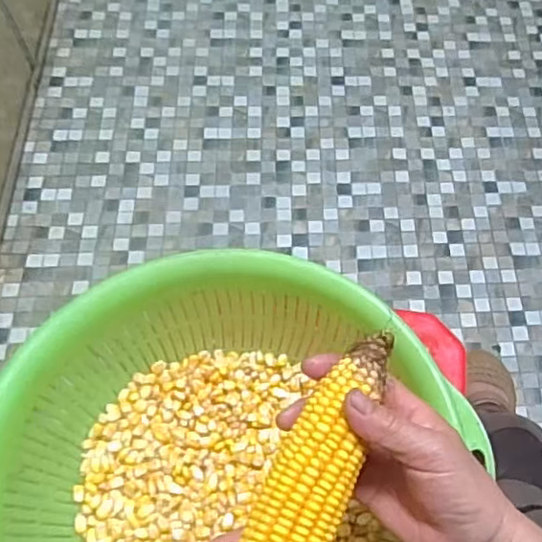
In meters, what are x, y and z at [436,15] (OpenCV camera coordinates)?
(0.400, -0.610, 1.489)

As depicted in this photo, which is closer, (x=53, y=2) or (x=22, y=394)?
(x=22, y=394)

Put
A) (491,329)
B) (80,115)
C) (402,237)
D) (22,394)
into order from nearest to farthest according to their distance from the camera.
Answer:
(22,394)
(491,329)
(402,237)
(80,115)

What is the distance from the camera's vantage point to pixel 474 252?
45.04 inches

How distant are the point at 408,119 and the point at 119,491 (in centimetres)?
106.3

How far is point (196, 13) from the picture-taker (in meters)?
1.511

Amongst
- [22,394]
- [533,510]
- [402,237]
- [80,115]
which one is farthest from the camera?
[80,115]

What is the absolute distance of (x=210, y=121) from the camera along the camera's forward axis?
1346 mm

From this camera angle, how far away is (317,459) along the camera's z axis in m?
0.335

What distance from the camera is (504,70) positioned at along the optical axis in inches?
54.49

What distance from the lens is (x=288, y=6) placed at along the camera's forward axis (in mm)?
1517

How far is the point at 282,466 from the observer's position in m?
0.341

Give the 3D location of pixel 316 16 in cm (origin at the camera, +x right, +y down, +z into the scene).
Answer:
(11.4, -59.2, 149.7)

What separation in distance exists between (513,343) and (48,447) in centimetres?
82.4

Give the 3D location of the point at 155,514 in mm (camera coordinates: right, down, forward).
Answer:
(-81, 176, 457)

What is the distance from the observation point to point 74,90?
4.625 ft

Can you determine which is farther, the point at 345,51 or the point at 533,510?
the point at 345,51

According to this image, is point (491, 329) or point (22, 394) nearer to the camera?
point (22, 394)

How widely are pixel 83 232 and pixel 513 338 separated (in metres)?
0.810

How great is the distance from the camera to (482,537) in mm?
323

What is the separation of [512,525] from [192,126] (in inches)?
44.97

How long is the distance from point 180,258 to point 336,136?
898 mm

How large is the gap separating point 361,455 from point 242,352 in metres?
0.202
